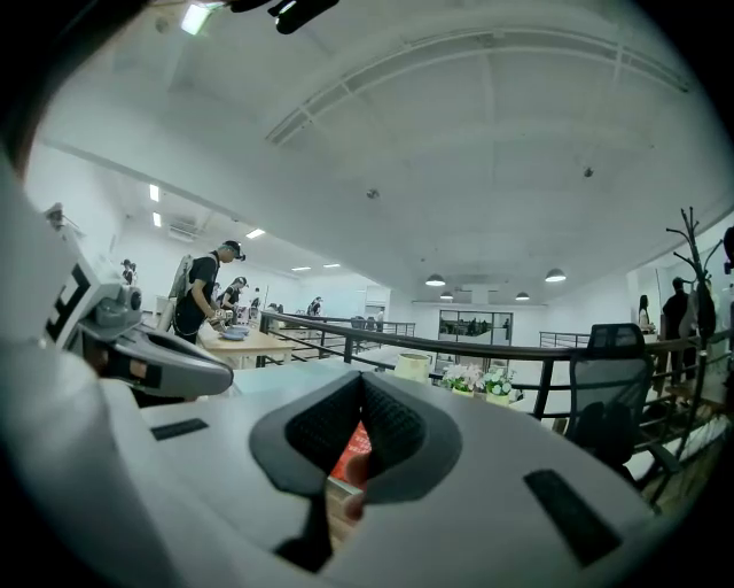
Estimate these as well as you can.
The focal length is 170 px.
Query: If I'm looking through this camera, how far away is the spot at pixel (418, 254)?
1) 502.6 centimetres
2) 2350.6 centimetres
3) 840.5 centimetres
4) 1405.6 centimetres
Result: 1
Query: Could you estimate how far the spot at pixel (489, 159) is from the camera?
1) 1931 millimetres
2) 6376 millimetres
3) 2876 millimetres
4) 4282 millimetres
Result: 1
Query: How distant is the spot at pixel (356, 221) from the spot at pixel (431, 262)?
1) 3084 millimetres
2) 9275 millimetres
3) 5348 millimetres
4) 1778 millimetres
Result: 1
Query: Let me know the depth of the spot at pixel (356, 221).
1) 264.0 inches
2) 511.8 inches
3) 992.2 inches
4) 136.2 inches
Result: 4
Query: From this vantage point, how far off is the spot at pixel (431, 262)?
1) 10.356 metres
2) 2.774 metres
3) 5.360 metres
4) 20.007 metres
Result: 3
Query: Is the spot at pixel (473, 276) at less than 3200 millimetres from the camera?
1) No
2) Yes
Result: 1
